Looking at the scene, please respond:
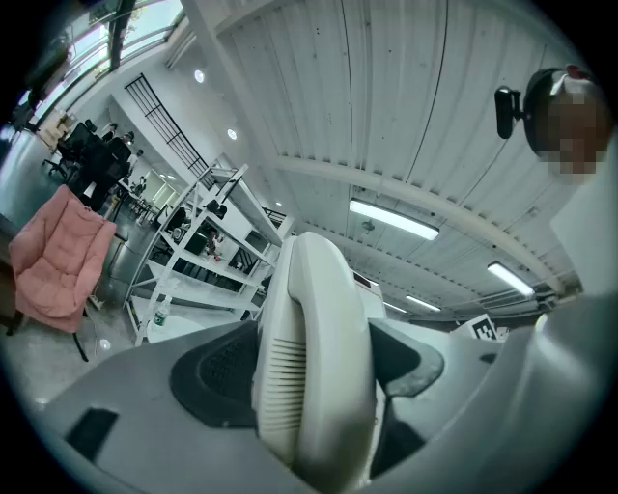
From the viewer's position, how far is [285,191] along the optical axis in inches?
105.06

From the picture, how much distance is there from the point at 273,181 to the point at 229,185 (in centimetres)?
143.3

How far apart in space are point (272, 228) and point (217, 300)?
4.041ft

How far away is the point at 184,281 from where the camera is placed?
1399mm

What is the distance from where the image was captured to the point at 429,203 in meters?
1.358

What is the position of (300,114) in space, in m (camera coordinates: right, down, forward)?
(-0.122, -1.609, 1.375)

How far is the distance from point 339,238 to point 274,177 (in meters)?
2.068

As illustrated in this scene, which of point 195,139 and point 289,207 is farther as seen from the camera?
point 195,139

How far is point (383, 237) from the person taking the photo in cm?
273.1

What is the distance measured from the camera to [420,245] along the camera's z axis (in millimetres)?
2308

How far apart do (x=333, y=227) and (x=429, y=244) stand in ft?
6.695

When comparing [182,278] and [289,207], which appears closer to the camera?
[182,278]

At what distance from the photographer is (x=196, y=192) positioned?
4.057ft

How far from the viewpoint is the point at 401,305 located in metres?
5.117

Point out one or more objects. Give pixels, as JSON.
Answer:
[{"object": "handset", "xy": [314, 357]}]

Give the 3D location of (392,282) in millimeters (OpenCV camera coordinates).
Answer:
(2746, 1144, 4477)

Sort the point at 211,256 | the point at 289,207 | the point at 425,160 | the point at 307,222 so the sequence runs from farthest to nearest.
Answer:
the point at 307,222 > the point at 289,207 > the point at 211,256 > the point at 425,160

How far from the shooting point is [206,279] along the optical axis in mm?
2614
